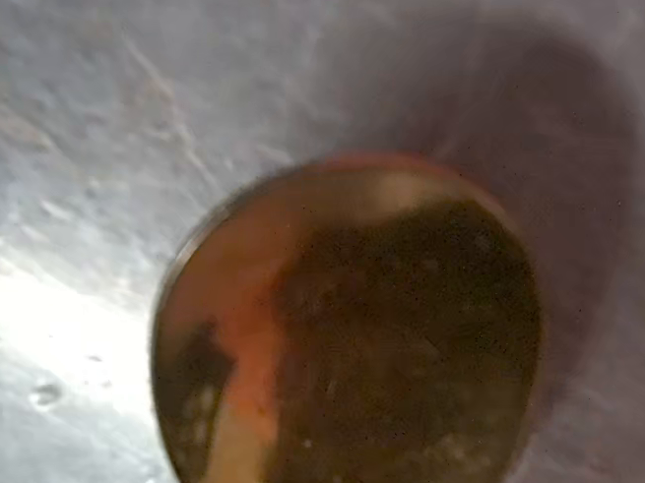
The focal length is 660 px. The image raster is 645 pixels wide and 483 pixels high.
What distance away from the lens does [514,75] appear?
0.072m

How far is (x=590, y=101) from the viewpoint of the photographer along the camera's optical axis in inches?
2.80

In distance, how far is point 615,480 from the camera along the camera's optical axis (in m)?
0.081

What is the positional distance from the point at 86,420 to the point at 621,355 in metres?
0.069

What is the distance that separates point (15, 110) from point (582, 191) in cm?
6.3

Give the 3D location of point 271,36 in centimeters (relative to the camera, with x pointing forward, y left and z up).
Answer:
(7.4, 0.5, 1.9)

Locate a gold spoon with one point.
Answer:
[346,378]

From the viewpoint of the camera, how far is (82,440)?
0.089 metres

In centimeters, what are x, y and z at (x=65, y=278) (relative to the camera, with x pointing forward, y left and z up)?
(8.3, 3.1, -0.5)

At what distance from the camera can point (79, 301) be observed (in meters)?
0.084

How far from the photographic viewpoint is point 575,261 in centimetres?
7.5

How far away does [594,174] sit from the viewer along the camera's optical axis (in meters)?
0.073

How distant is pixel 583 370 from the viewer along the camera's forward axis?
0.257 ft
